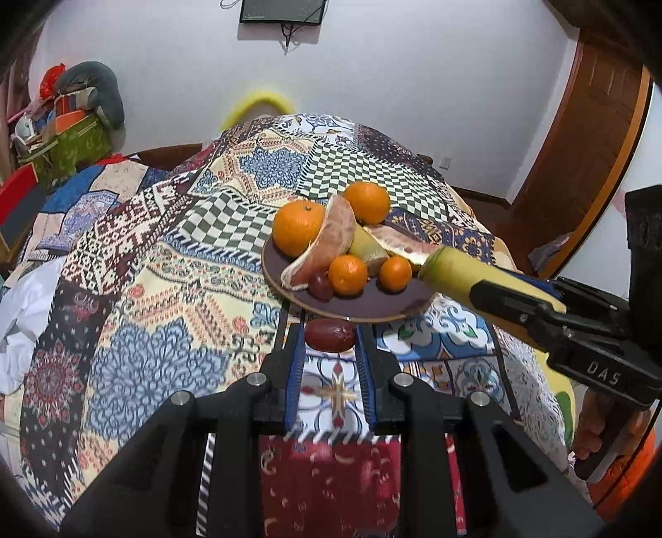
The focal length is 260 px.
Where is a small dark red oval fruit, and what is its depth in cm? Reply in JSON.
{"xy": [327, 335], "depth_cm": 11.7}
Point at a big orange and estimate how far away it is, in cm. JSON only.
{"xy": [297, 221], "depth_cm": 24.5}
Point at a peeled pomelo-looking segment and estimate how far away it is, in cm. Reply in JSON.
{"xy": [334, 238], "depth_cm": 23.8}
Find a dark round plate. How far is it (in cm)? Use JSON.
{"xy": [375, 305], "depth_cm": 23.1}
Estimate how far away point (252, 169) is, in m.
0.382
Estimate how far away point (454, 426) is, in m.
0.061
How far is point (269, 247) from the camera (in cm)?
26.6
